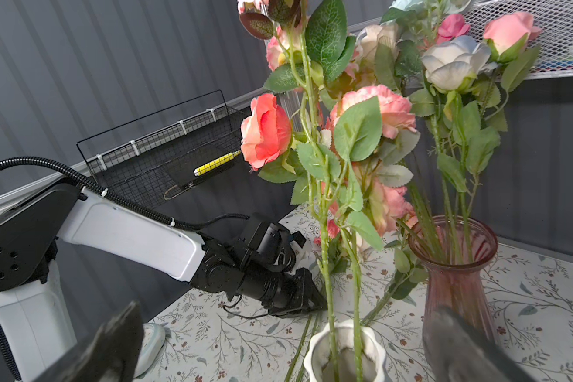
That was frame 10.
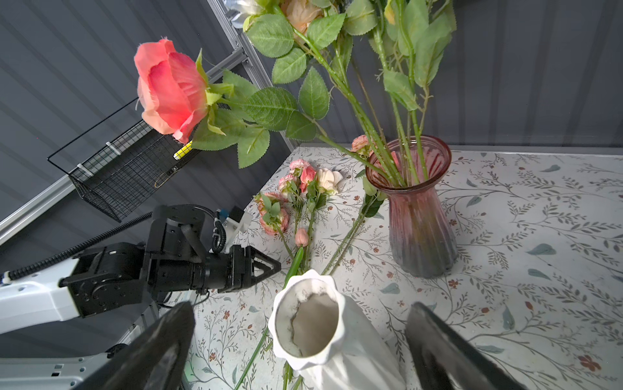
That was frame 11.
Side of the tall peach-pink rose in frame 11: left.
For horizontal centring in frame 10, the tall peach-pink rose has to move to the left.
